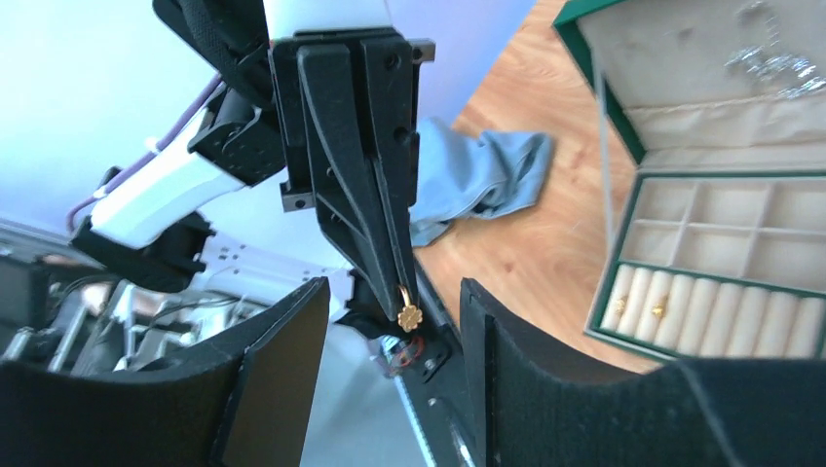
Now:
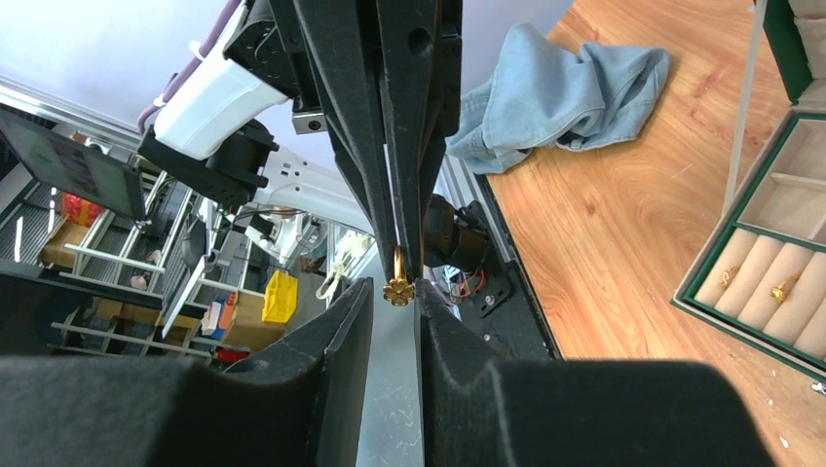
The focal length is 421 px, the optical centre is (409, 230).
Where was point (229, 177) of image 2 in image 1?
[166, 264]
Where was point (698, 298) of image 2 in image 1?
[603, 325]
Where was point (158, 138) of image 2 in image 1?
[94, 229]
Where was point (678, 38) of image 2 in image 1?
[553, 124]
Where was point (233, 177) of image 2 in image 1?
[170, 264]
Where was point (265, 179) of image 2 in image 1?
[202, 264]
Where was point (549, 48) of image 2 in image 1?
[454, 136]
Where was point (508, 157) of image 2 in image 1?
[431, 229]
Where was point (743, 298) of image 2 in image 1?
[635, 319]
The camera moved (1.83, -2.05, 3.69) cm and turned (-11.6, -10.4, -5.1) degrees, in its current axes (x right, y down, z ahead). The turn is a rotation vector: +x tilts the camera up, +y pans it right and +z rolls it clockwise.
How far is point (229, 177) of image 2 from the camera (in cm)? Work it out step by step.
In image 1: (166, 264)
Lens distortion: small
With the camera's turn undone = (166, 264) rotated by (11.6, 10.4, 5.1) degrees = (259, 162)
Disparity in x = 259 − 229 = 30 px
Pixels from centre = 259 − 409 = -150 px
Depth = (focal length × move right − pixels from centre × move ahead) ÷ disparity = (421 × 1.83 − (-150) × 3.69) ÷ 30 = (770.43 − (-553.5)) ÷ 30 = 1323.93 ÷ 30 = 44.1 cm
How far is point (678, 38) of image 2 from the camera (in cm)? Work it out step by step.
In image 1: (553, 124)
Lens distortion: small
With the camera's turn undone = (553, 124) rotated by (11.6, 10.4, 5.1) degrees = (676, 32)
Disparity in y = 32 − 38 = -6 px, too small to triangulate
Estimated depth ≈ 47.6 cm
